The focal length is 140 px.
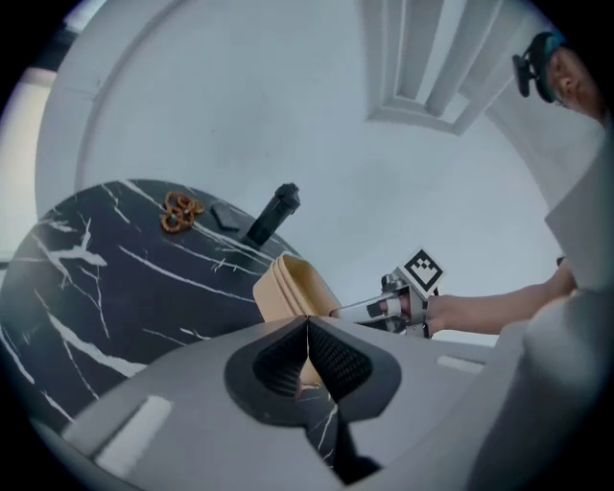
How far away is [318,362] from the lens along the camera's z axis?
0.091 meters

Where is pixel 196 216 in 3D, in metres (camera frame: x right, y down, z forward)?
(-0.291, -0.075, 0.324)

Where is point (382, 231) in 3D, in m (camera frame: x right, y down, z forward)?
(0.431, -0.074, 0.770)

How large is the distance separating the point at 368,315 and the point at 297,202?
0.369 meters

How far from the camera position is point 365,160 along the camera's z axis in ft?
2.574

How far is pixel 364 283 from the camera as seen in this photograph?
2.634ft

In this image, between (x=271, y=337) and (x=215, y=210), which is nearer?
(x=271, y=337)

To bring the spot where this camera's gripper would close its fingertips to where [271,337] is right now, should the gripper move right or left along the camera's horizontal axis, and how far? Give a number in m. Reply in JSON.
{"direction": "left", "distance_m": 0.027}

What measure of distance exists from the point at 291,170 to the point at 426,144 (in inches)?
34.67

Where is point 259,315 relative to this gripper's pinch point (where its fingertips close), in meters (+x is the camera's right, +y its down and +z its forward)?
(-0.100, 0.086, 0.147)

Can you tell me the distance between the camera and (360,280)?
0.809 metres

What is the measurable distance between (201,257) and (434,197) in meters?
1.082

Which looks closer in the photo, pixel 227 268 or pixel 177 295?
pixel 177 295

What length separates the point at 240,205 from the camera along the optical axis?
63.2 cm

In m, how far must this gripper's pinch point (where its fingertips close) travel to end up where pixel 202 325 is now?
0.178

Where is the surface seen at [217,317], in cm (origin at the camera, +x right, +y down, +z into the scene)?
(-14.0, 11.6, 19.2)

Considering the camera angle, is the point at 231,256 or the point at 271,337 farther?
the point at 231,256

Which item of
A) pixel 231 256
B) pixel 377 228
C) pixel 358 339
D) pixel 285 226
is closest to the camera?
pixel 358 339

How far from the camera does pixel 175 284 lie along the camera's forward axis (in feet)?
0.572

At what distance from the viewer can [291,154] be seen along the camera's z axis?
61.8 centimetres

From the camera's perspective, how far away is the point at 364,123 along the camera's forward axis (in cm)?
76.9

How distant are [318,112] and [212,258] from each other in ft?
2.269

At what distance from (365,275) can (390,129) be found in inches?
37.83

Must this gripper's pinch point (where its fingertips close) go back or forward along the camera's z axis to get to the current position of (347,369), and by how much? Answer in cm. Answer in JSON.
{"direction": "back", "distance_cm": 4.7}

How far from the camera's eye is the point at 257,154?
19.46 inches

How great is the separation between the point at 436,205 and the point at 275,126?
0.922 meters

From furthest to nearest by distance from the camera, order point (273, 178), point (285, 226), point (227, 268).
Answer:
point (285, 226) > point (273, 178) > point (227, 268)
